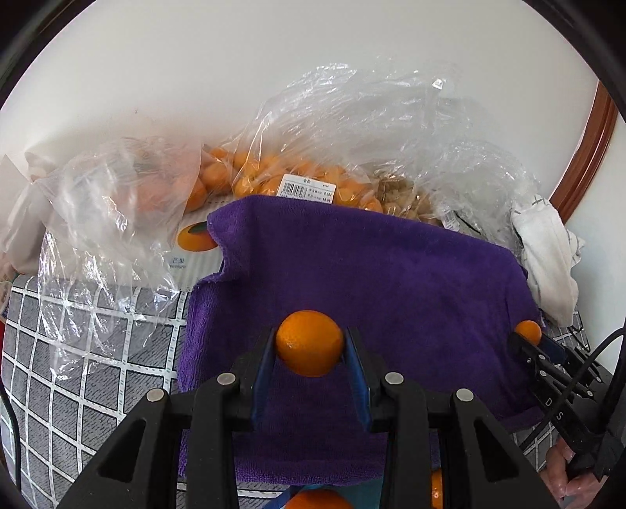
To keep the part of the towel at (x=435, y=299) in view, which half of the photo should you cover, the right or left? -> left
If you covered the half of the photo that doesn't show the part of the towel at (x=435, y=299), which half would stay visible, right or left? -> right
